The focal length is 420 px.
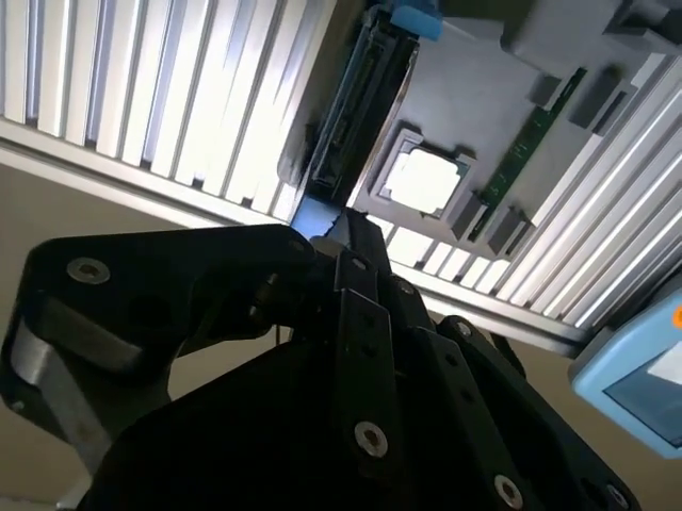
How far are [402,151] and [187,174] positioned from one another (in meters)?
0.17

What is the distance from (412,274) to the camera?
38.1 cm

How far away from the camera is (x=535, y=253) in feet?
1.21

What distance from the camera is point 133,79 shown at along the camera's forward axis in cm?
29.3

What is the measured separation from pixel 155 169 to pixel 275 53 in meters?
0.13

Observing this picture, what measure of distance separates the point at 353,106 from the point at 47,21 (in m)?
0.25

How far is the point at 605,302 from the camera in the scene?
1.301 feet

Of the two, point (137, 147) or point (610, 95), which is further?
point (137, 147)

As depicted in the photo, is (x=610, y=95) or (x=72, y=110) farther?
(x=72, y=110)

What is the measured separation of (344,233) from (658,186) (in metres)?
0.31

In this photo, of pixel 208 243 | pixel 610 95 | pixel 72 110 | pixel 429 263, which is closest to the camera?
pixel 208 243

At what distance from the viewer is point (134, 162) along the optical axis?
326 mm

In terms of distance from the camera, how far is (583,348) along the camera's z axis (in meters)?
0.43

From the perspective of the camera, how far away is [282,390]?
0.08 m

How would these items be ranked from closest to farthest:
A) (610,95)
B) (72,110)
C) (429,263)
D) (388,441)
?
1. (388,441)
2. (610,95)
3. (72,110)
4. (429,263)

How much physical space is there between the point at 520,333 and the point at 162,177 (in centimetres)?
35.8

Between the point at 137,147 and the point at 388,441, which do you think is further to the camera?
the point at 137,147

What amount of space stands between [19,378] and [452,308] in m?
0.36

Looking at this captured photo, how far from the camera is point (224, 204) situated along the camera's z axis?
13.60 inches

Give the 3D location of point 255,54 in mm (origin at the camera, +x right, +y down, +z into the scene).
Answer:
(-57, -135, 284)

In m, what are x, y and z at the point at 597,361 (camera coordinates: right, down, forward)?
(0.238, 0.100, 0.386)

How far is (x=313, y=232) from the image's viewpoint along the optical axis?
177 mm

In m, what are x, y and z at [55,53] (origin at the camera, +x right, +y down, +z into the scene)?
(-0.193, -0.136, 0.284)
